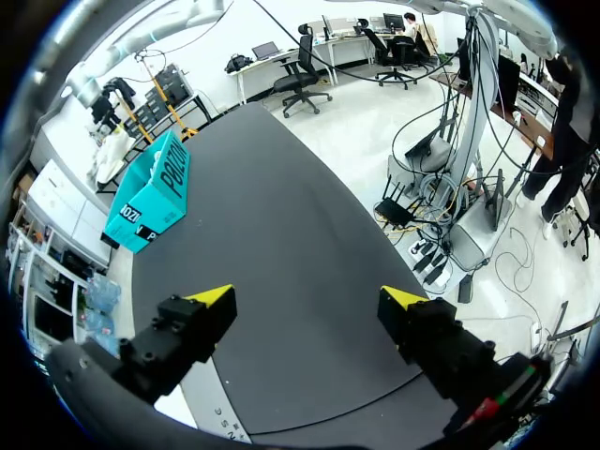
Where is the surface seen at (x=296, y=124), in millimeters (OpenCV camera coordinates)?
(-86, -1099, 2068)

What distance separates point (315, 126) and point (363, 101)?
2.511 ft

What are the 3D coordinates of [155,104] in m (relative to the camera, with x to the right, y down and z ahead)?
(-2.113, -1.645, 1.825)

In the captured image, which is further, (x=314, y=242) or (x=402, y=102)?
(x=402, y=102)

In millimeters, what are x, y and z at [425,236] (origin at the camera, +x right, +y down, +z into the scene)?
(643, 86, 911)

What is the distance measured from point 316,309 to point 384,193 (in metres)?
0.97

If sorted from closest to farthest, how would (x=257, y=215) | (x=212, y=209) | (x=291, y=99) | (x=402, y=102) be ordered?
(x=257, y=215) → (x=212, y=209) → (x=402, y=102) → (x=291, y=99)

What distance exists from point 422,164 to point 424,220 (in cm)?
30.6

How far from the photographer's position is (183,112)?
243.4 centimetres

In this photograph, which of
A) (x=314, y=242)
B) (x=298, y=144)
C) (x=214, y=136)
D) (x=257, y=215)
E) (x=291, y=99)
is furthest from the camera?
(x=291, y=99)

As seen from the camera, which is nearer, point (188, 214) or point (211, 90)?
point (188, 214)

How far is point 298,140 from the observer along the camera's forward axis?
557mm

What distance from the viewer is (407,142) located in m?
1.52

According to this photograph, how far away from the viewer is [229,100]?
8.839 feet

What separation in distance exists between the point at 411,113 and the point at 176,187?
227.8 centimetres

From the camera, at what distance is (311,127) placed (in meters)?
1.96

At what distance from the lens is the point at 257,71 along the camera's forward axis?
98.44 inches

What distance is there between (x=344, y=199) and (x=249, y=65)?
2795mm

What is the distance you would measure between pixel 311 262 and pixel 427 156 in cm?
99.9

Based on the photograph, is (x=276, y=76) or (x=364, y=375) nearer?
(x=364, y=375)

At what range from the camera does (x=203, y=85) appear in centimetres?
226.9

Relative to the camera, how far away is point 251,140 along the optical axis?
63.4 centimetres

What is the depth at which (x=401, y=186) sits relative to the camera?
1037 mm
